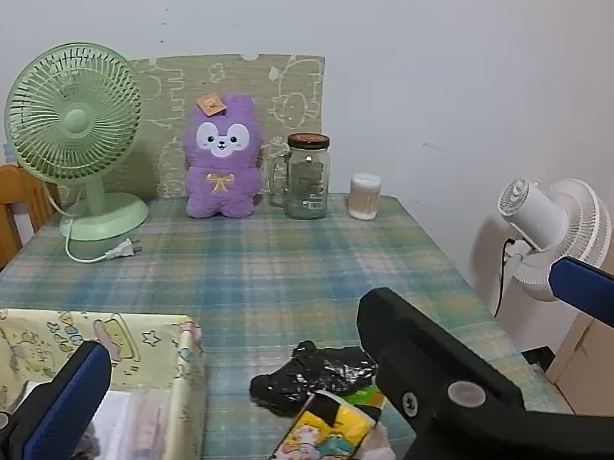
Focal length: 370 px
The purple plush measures 12.1 centimetres across.
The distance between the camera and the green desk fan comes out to 43.7 centimetres.
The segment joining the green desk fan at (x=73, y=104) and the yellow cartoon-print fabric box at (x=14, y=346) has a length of 33.0 centimetres.
